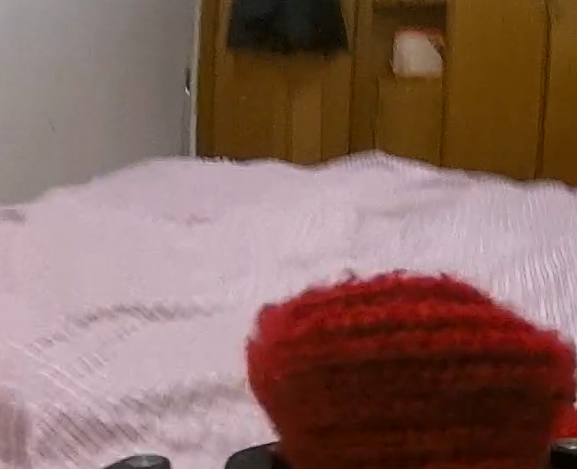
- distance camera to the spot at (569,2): 226 centimetres
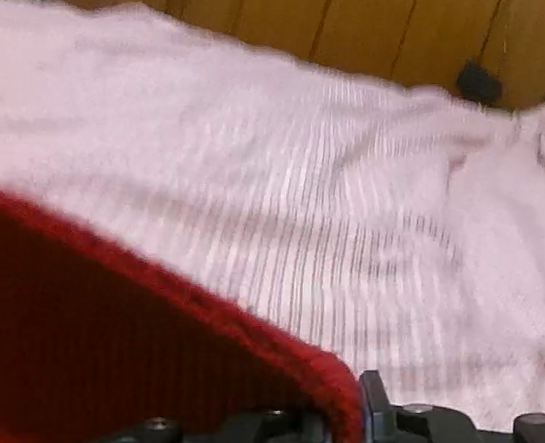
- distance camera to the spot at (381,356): 28 centimetres
